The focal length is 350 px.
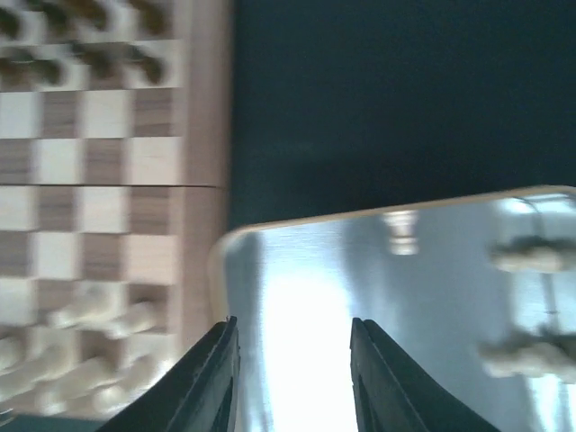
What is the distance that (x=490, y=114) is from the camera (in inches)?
8.31

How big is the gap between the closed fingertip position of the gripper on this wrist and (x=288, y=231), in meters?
0.127

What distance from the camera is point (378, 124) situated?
0.716 feet

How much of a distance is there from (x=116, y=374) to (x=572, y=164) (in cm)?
30.0

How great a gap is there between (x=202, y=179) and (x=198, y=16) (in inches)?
3.82

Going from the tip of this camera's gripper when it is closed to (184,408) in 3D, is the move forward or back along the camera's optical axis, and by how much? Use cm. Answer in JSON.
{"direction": "back", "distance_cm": 4.0}

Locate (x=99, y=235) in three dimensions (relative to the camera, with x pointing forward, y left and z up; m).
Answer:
(0.212, 0.112, -0.011)

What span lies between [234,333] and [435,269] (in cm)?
16.0

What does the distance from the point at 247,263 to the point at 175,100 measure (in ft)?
0.352

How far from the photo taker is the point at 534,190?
163 millimetres

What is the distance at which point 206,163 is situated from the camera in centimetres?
20.5

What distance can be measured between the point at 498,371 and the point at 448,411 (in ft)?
0.593

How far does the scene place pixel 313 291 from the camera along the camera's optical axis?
22.0 centimetres

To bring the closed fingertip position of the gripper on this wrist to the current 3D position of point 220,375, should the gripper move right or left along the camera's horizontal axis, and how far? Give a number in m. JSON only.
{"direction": "left", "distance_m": 0.017}

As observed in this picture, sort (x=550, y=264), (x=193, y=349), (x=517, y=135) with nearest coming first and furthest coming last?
(x=193, y=349) → (x=550, y=264) → (x=517, y=135)

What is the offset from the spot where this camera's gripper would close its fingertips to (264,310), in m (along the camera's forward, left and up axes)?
(0.127, 0.015, -0.025)

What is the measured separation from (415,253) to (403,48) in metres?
0.127

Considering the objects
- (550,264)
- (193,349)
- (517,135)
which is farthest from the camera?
(517,135)

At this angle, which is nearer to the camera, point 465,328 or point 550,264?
point 550,264

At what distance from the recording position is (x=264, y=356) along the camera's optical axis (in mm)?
222

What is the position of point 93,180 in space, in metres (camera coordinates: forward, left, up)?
(0.212, 0.116, 0.022)

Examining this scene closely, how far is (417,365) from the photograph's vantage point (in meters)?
0.066

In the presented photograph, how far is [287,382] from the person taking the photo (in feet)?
0.726

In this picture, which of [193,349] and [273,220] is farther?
[273,220]

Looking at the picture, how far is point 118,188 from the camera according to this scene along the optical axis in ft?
0.690

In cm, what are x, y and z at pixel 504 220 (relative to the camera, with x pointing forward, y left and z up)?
(20.7, -13.0, -0.2)

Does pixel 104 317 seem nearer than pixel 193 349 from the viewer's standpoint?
No
